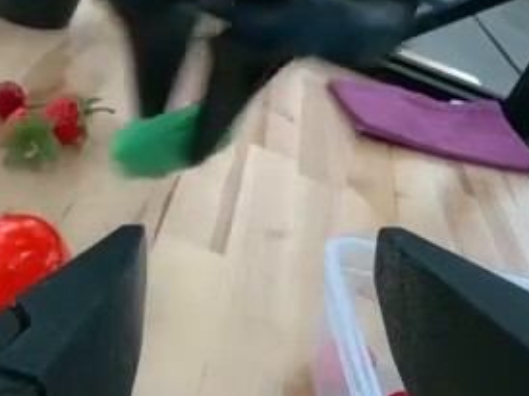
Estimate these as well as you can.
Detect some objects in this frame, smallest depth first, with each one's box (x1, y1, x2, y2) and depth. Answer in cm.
red strawberry: [0, 108, 60, 170], 41.0 cm
red strawberry: [42, 97, 110, 145], 42.6 cm

